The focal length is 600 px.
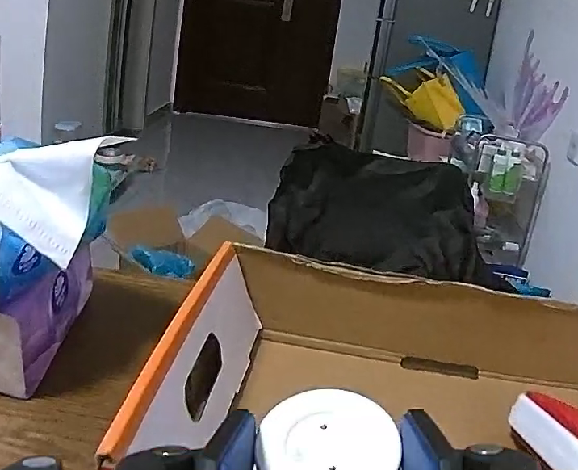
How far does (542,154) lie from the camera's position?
1847 millimetres

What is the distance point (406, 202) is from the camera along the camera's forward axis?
147.1 centimetres

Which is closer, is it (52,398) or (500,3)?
(52,398)

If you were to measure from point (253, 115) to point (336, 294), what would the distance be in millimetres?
4460

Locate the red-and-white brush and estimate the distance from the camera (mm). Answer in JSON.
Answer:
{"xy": [575, 435], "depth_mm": 277}

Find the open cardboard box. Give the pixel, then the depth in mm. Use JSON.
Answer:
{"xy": [438, 368], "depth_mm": 431}

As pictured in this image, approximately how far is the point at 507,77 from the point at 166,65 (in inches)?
111.80

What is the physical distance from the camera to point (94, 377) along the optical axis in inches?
14.76

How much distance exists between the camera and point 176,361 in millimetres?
298

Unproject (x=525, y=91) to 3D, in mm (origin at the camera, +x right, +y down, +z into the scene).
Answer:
(917, -576, 2203)

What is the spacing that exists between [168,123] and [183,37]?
0.811 metres

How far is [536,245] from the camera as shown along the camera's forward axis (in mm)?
1890

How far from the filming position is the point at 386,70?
2.845 meters

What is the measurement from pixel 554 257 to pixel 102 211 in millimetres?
1620

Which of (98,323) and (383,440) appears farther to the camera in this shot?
(98,323)

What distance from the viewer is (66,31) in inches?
104.49

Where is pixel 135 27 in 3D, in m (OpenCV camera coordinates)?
(-1.022, -1.368, 3.736)

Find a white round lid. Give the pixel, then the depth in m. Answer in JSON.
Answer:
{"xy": [328, 457], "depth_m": 0.131}

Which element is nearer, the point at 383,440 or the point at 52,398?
the point at 383,440

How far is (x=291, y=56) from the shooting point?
458.6 cm
